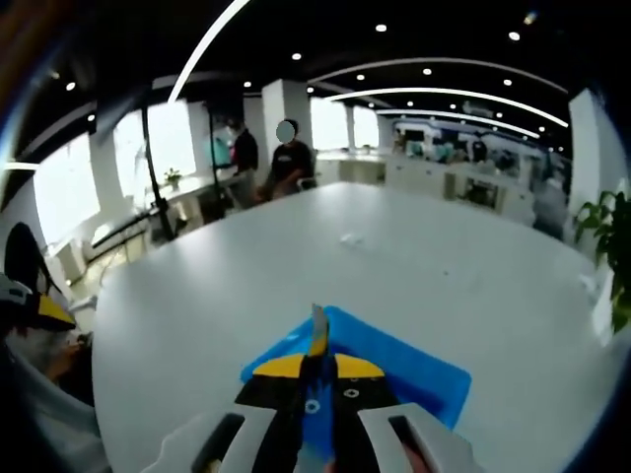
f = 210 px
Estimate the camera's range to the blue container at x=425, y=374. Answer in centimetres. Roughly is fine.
15 cm
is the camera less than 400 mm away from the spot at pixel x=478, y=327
Yes
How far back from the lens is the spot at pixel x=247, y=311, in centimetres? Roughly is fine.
28 cm
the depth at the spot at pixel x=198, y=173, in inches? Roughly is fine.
131 in
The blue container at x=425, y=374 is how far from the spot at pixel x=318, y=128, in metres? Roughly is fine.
4.90 m
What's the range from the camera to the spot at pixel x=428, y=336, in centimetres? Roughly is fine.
22 cm
